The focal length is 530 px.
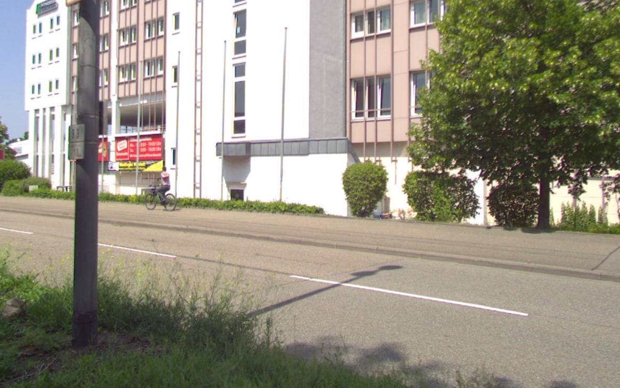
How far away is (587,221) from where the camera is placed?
2271cm

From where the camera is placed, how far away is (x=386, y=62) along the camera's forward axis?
26997 mm

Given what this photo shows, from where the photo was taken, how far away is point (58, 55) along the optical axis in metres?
45.1

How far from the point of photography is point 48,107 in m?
46.4

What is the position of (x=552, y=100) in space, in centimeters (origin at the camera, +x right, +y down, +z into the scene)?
(630, -240, 1432)

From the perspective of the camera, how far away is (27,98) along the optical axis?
1917 inches

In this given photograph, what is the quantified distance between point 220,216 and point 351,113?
11774 mm

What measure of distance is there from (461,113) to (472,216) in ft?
9.82

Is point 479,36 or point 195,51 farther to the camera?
point 195,51

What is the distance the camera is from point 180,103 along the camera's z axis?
3137 centimetres

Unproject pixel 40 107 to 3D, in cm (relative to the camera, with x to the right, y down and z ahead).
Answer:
(-2545, -787, 4706)

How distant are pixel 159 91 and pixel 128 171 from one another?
22.1ft

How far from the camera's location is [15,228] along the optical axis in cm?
1525

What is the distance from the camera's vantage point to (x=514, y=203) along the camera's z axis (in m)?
17.3

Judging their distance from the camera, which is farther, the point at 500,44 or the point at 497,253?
the point at 500,44

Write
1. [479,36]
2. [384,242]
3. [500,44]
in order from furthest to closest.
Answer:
[500,44]
[479,36]
[384,242]

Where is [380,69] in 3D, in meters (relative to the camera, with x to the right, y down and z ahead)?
(3.58, -6.22, 27.24)

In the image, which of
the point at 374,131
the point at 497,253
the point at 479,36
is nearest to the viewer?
the point at 497,253

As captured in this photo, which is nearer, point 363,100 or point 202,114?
point 363,100

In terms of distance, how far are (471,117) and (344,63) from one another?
1391cm

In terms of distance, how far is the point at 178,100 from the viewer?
31.5 m

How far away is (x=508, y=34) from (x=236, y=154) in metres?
16.4

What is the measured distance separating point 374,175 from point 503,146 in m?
4.33
